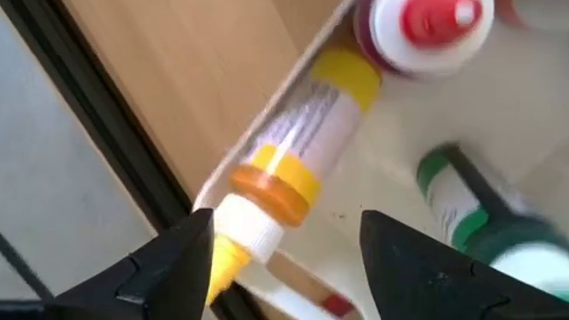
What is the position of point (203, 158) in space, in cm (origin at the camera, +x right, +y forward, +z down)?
(-4.7, 22.0, -0.1)

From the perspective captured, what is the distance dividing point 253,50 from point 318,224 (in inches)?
4.07

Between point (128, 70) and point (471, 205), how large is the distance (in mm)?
176

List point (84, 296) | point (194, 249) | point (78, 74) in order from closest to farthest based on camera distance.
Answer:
point (84, 296), point (194, 249), point (78, 74)

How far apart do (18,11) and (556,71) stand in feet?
0.856

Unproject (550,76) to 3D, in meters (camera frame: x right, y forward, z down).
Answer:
(0.123, 0.190, -0.039)

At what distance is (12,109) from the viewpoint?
3.578 feet

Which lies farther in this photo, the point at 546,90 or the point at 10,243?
the point at 10,243

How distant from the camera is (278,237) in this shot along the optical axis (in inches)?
5.73

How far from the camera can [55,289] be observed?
1.348 metres

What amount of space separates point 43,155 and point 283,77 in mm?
1202

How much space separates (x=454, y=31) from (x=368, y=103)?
8.1 cm

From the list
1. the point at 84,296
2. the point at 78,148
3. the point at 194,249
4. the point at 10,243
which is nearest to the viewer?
the point at 84,296

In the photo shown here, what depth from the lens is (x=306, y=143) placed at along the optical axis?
0.146m

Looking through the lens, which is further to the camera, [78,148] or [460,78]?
[78,148]

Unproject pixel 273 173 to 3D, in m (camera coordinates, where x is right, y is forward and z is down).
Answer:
(-0.004, 0.140, 0.005)

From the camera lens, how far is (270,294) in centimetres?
15.6

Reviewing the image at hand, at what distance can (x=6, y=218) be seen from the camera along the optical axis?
1247 mm

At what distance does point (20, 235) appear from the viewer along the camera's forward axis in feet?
4.162

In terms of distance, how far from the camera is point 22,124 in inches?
43.57

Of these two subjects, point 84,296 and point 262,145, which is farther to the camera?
point 262,145

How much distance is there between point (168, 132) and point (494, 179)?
0.161 metres

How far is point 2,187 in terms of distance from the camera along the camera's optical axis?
120.1cm
